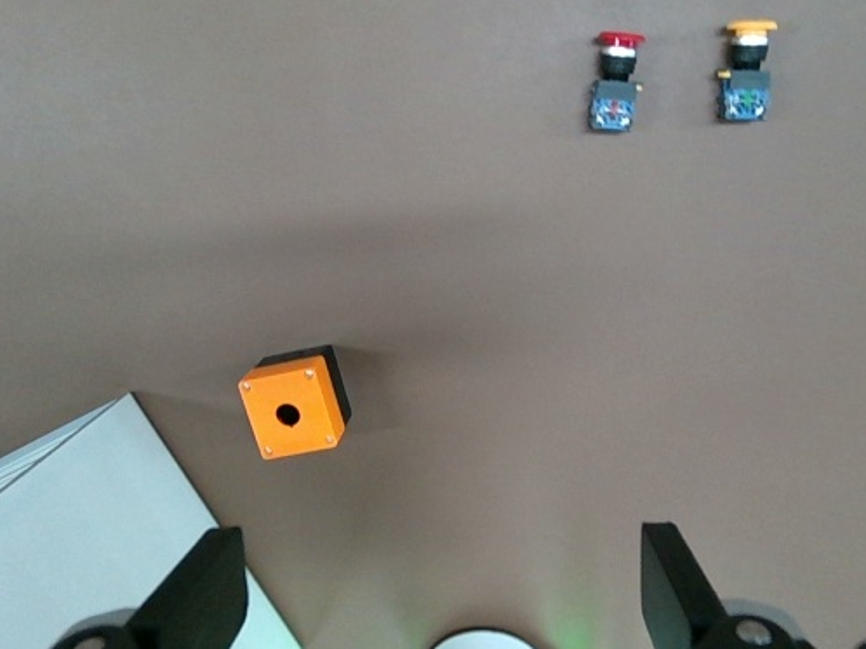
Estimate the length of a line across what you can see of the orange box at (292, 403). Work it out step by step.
Physical size ≈ 8.7 cm
Edge pixels: (248, 417), (344, 389)
Apparent size = sqrt((344 - 248)^2 + (417 - 389)^2) = 100 px
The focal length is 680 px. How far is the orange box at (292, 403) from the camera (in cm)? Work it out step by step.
Distance from the camera = focal length * physical size / apparent size = 680 * 8.7 / 100 = 59.2 cm
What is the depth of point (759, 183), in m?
0.589
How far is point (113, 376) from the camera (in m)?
0.660
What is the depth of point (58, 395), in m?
0.668
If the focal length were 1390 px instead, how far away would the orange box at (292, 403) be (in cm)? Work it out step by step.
Distance from the camera = focal length * physical size / apparent size = 1390 * 8.7 / 100 = 120.9 cm
